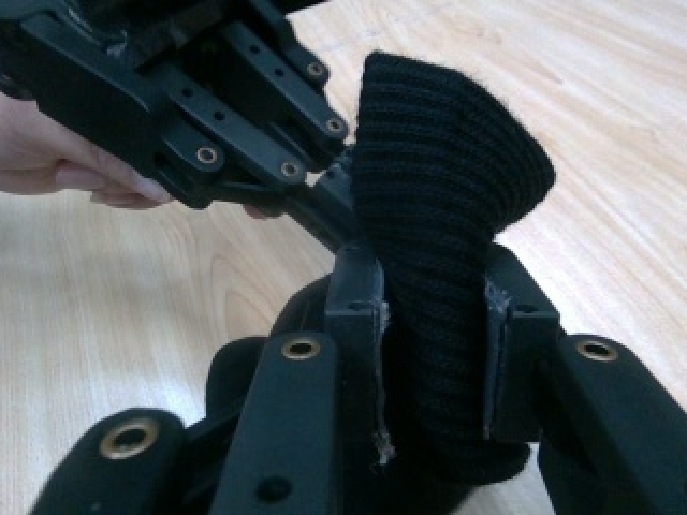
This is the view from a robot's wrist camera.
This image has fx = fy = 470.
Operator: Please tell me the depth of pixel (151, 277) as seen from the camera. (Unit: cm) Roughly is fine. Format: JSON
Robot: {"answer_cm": 27}
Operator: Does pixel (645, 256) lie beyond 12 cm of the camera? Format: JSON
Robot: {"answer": true}
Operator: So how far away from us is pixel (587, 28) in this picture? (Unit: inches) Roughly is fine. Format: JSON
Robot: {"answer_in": 15}
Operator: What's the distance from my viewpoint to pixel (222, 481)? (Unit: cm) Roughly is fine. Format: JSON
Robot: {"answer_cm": 5}
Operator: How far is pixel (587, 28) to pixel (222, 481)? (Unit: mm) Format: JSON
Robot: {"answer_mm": 451}
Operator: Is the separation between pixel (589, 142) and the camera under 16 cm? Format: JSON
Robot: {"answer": false}
